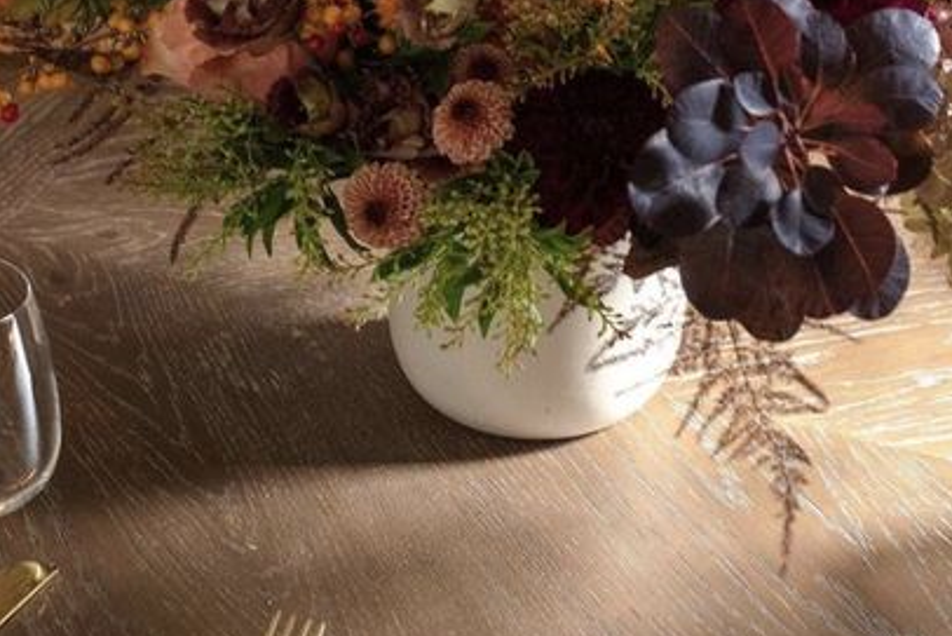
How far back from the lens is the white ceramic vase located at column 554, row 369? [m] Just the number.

1.5

